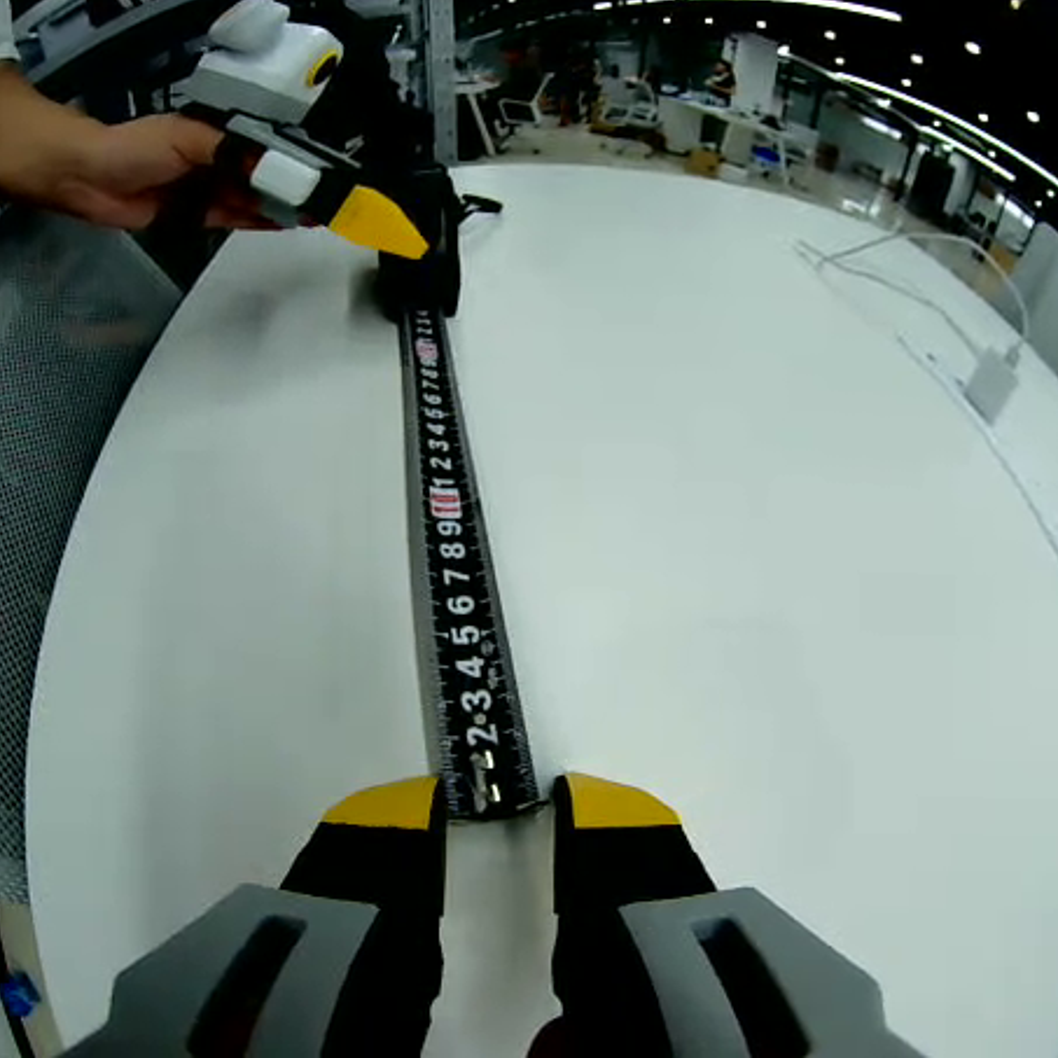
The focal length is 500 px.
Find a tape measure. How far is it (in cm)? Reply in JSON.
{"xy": [482, 743], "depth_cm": 12.1}
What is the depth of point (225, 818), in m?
0.11
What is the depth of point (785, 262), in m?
0.31
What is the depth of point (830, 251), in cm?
34.6
